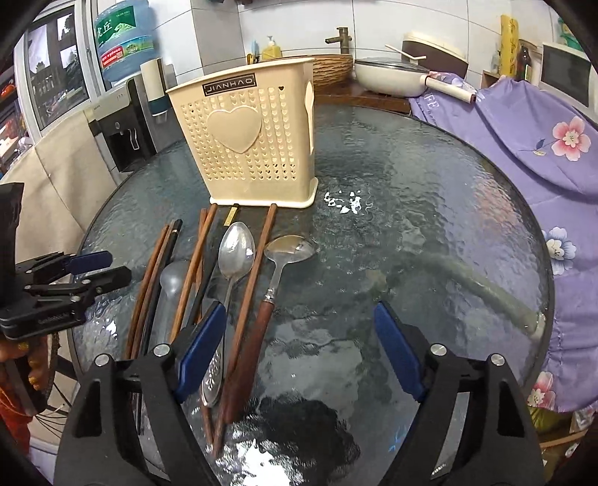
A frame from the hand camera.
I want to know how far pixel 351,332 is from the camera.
15.8 centimeters
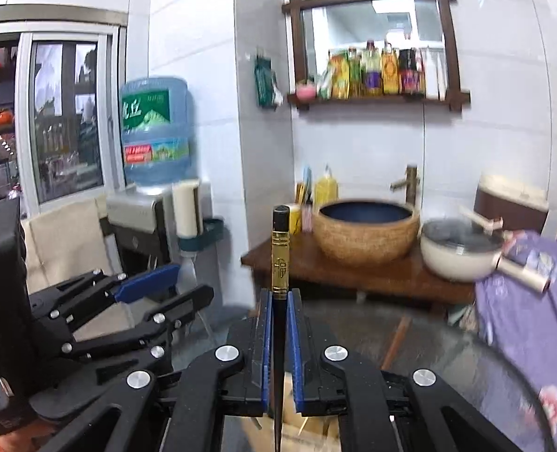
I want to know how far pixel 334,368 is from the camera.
7.5 centimeters
